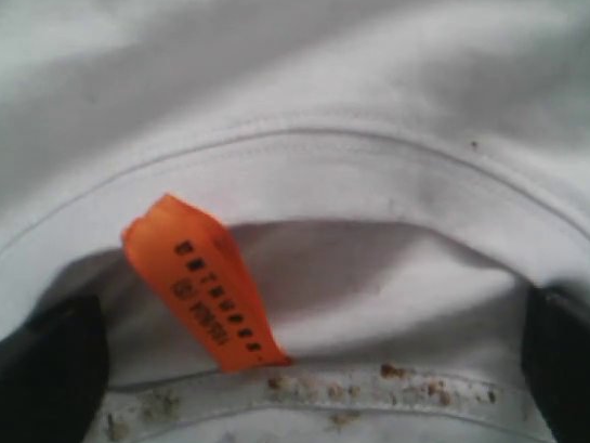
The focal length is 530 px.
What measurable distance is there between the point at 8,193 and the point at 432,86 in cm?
8.6

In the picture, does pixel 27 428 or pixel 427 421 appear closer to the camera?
pixel 27 428

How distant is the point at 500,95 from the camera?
0.354ft

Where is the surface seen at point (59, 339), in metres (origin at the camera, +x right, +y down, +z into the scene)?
(-0.044, 0.022, 0.103)

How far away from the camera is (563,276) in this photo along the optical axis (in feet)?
0.360

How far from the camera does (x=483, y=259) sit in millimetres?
116

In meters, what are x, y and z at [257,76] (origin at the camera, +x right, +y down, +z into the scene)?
(-0.008, -0.029, 0.105)

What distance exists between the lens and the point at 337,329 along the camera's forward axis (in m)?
0.116

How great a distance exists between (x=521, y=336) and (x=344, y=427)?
4.5cm

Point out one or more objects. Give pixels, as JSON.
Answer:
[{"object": "orange neck tag", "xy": [206, 279]}]

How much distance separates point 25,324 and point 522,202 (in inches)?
3.97

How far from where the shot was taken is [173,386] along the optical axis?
12.3 cm

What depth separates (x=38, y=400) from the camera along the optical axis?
3.81 inches

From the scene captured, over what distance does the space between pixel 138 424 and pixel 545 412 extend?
0.282ft

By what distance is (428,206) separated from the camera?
0.109 m

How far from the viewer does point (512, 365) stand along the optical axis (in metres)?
0.124

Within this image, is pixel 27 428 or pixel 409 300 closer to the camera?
pixel 27 428
